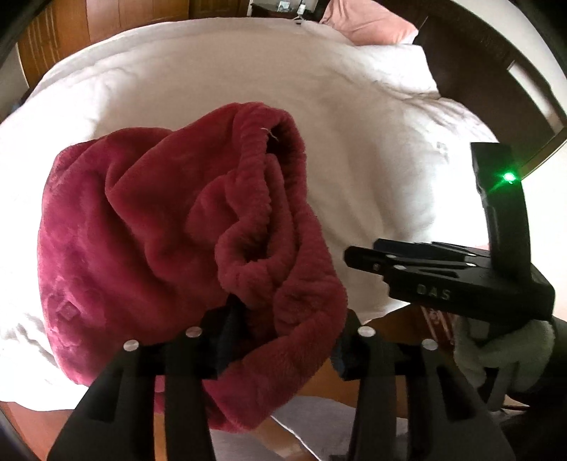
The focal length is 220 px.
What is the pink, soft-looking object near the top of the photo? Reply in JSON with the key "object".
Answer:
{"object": "pillow"}
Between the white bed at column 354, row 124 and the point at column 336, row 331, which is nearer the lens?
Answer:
the point at column 336, row 331
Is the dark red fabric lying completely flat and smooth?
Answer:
No, the dark red fabric is bunched up and full of folds.
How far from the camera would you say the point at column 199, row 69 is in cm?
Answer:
approximately 34.3 cm
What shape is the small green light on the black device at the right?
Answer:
The small green light looks like a round dot.
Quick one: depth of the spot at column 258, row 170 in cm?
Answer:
approximately 10.5 cm
